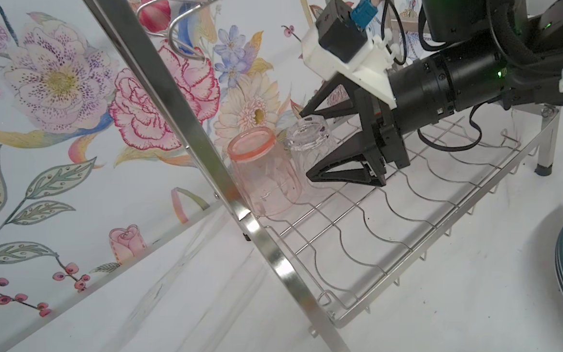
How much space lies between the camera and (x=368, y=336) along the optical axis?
11.58 inches

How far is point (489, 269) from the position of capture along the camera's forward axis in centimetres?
28.9

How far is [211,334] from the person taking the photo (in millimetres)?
370

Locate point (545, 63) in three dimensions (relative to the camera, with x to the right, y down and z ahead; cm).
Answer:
(19.3, -7.7, 21.5)

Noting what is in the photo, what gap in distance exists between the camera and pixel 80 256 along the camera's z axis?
0.535 metres

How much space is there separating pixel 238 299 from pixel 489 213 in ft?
1.008

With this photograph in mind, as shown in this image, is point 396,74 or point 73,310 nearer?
point 396,74

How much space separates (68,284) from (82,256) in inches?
1.83

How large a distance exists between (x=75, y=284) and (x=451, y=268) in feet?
1.787

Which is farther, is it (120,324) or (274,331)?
(120,324)

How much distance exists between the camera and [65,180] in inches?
19.46

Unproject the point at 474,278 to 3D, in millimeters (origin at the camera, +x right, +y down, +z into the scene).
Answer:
(191, 95, 290)

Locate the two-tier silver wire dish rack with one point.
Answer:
(203, 157)

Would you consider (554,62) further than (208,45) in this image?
No

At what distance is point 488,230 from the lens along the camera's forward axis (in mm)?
321

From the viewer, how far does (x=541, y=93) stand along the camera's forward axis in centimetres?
22.7

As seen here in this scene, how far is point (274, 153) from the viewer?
372 mm

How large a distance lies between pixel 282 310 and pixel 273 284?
0.121 ft
